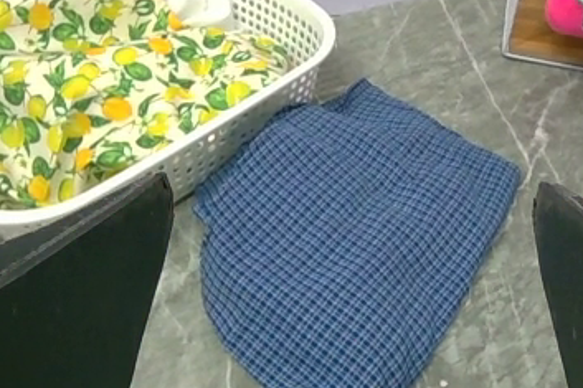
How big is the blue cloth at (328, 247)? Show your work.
True span ≈ 22.3 cm
Edges: (209, 179), (453, 318)
Apparent span = √((453 − 209)² + (318 − 179)²) = 281 px
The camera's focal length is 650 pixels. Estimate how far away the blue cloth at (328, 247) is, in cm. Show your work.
Depth = focal length × true span / apparent span = 650 × 22.3 / 281 = 51.6 cm
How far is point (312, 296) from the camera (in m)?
0.447
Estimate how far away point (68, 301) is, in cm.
10.1
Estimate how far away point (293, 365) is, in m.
0.435
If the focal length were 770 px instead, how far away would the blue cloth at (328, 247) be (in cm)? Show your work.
Depth = focal length × true span / apparent span = 770 × 22.3 / 281 = 61.1 cm
